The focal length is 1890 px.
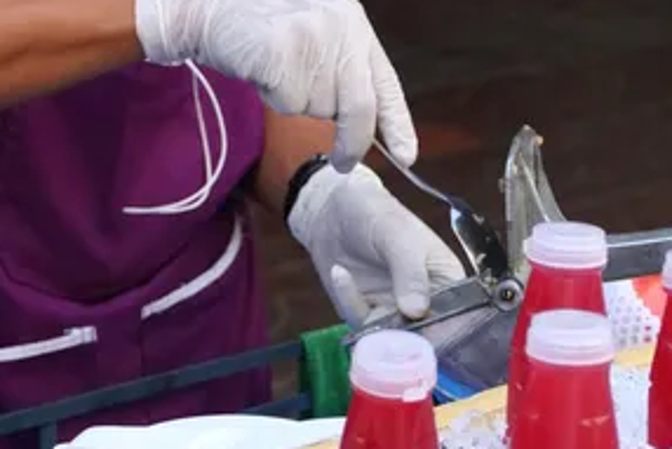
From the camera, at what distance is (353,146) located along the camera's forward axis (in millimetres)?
1912

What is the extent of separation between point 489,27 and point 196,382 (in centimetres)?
606

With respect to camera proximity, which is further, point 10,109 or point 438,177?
point 438,177

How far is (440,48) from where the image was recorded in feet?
24.6

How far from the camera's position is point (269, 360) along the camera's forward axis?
1.97m

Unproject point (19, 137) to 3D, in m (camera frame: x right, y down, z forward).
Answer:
(-0.34, -0.09, 2.05)

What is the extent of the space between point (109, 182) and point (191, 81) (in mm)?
157

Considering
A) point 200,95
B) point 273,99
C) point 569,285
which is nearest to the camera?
point 569,285

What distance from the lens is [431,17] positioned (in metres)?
7.94

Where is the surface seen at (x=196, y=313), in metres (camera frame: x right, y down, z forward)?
(-0.16, 0.11, 2.24)

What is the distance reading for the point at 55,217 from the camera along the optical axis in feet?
6.81

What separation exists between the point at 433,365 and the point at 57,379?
1000 millimetres

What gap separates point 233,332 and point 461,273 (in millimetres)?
379

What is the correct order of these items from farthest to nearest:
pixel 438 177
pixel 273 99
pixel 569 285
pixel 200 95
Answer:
1. pixel 438 177
2. pixel 200 95
3. pixel 273 99
4. pixel 569 285

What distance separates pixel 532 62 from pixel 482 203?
1826 millimetres

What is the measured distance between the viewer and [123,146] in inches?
83.3

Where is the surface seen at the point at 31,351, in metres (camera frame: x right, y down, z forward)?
(-0.34, 0.14, 2.11)

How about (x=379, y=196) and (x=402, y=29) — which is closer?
(x=379, y=196)

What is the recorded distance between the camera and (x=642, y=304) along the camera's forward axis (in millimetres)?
1814

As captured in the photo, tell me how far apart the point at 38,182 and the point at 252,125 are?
0.31 meters

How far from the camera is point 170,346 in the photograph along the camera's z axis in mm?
2223

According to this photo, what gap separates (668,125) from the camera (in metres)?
6.70

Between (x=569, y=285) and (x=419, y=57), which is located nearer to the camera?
(x=569, y=285)
